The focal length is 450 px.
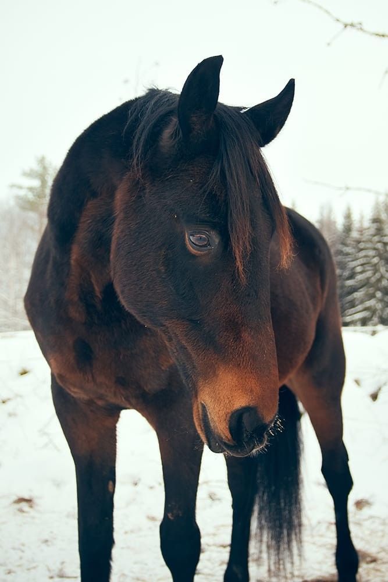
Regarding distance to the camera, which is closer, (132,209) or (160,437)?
(132,209)

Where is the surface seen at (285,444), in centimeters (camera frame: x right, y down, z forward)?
(68, 113, 330)

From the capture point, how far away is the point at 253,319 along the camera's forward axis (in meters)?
1.52

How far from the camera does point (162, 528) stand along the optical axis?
2256mm

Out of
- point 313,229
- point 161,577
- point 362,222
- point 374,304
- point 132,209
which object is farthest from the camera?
point 362,222

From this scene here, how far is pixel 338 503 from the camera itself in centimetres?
320

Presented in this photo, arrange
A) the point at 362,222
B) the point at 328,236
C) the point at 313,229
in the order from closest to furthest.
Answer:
the point at 313,229, the point at 362,222, the point at 328,236

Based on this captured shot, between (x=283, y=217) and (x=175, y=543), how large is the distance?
5.40ft

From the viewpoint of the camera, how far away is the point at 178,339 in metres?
1.69

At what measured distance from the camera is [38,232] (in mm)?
21266

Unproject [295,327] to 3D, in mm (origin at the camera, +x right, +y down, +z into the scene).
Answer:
(646, 232, 2863)

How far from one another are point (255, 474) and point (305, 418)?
2.67 m

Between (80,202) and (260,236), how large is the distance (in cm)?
87

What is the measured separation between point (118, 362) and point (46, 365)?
4.92 metres

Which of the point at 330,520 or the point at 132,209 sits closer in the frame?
the point at 132,209

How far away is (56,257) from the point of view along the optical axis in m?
2.12

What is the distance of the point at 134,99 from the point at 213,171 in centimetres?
72

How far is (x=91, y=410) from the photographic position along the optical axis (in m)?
2.29

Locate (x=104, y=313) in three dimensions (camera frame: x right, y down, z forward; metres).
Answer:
(-0.40, 0.10, 2.01)

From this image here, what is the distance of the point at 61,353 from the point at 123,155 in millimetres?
932

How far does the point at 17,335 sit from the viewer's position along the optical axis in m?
8.55

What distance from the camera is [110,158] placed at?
1.92 metres

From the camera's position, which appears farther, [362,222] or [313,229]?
[362,222]
